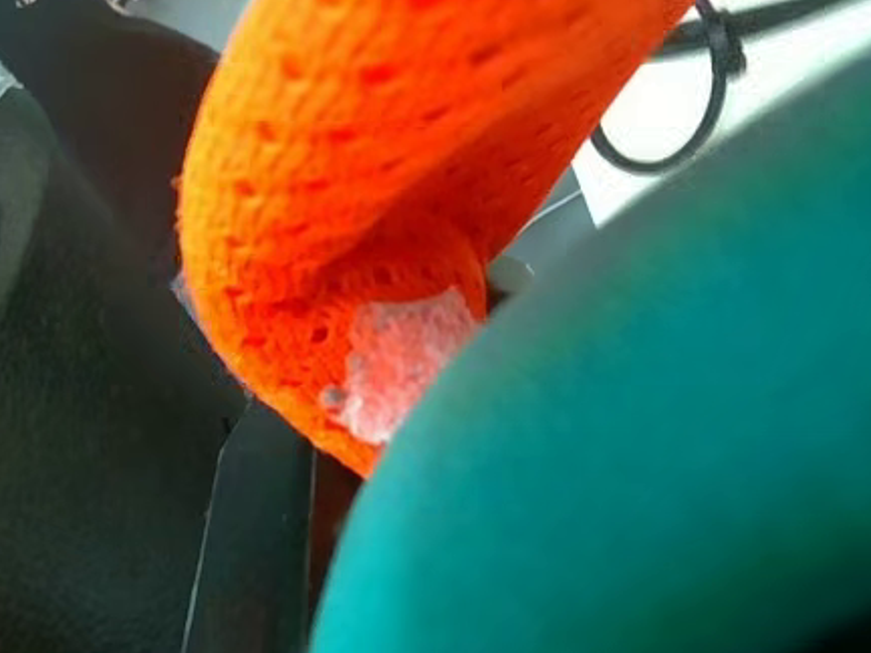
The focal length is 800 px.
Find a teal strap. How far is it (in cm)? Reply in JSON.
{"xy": [732, 436], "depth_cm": 5.7}
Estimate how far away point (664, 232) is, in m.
0.063
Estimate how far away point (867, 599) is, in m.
0.057
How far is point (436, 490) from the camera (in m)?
0.064
